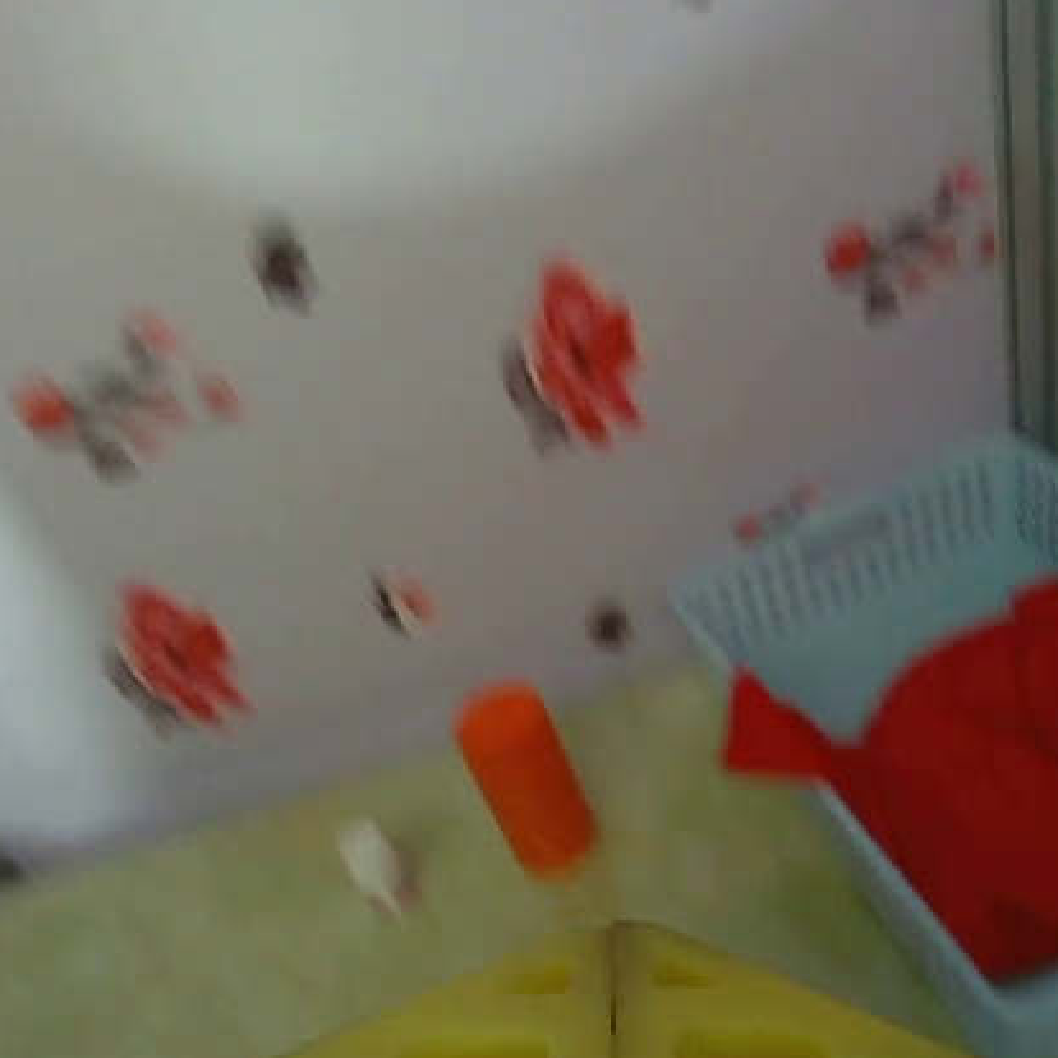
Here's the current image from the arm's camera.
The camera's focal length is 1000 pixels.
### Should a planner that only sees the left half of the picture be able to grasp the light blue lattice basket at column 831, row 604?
no

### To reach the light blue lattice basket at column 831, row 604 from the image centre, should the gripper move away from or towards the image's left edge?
away from

